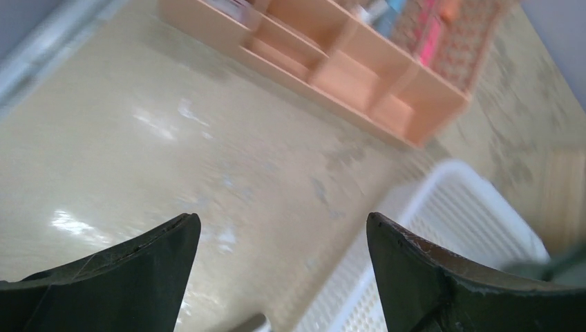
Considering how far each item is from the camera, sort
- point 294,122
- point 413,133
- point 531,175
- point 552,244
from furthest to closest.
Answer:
1. point 531,175
2. point 552,244
3. point 413,133
4. point 294,122

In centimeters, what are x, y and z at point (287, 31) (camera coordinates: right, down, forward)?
(-0.9, -13.2, 28.4)

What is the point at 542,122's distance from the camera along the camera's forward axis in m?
0.511

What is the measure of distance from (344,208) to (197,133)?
20.1 cm

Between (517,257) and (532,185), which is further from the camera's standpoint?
(532,185)

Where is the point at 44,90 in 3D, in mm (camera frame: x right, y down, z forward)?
(-232, -71, 269)

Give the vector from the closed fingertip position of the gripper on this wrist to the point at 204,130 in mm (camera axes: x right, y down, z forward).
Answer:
(-92, -66, 171)

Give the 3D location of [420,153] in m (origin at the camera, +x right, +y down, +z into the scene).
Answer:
(0.176, -0.021, 0.423)

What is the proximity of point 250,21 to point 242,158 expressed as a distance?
0.143 meters

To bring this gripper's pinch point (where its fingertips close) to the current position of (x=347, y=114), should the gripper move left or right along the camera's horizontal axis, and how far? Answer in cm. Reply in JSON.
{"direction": "right", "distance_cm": 6.8}

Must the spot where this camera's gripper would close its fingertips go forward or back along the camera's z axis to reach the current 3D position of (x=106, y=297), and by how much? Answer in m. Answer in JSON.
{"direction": "back", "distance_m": 0.073}

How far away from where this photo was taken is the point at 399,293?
0.102 metres

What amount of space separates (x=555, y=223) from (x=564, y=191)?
5.7cm

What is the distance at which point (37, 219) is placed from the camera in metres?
0.274

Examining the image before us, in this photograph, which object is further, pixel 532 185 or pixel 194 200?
pixel 532 185

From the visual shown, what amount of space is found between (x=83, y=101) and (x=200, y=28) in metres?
0.131

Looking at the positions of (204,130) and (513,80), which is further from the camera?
(513,80)

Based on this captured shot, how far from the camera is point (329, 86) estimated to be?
346 millimetres

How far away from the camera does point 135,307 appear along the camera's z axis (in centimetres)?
8.8

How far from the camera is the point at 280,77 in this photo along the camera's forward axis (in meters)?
0.326

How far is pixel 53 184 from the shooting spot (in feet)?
0.905

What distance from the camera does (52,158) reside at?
0.274 meters

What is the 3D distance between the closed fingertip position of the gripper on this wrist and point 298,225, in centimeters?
22.1

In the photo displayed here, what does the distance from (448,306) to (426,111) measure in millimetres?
351

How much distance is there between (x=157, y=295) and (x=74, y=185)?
24.6cm

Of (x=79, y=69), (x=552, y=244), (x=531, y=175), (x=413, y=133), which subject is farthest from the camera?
(x=531, y=175)

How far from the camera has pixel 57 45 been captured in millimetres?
278
